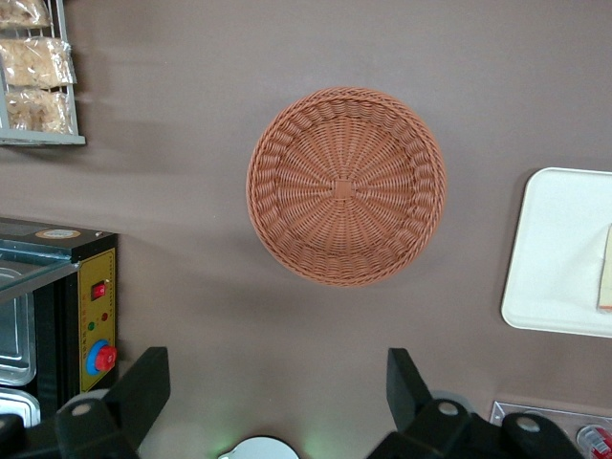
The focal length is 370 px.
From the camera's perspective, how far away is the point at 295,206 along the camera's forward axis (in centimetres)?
59.9

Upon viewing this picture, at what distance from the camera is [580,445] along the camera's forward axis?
0.64m

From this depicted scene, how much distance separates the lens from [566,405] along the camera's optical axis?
64.5 centimetres

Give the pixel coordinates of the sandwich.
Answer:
(605, 273)

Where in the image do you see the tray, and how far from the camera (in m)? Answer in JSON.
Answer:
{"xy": [555, 258], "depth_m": 0.596}

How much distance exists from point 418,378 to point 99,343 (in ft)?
2.10

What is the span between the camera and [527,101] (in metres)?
0.55

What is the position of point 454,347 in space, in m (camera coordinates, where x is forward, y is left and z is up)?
(0.640, -0.253, -0.196)

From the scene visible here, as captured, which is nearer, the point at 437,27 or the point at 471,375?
the point at 437,27

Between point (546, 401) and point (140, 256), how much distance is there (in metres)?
0.76

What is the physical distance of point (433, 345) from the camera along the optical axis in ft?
2.11

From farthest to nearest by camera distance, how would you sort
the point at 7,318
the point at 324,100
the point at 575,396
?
the point at 575,396 → the point at 7,318 → the point at 324,100

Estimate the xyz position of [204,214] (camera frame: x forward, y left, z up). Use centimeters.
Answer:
(62.7, 17.7, 3.4)

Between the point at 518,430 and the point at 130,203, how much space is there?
65.6 cm

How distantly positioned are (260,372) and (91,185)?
443mm

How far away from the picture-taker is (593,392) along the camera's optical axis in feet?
2.09

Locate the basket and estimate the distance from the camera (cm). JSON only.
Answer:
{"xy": [346, 186], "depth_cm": 58.5}

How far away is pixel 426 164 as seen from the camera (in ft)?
1.78

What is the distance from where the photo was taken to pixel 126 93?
596 millimetres

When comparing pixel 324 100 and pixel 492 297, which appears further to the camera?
pixel 492 297
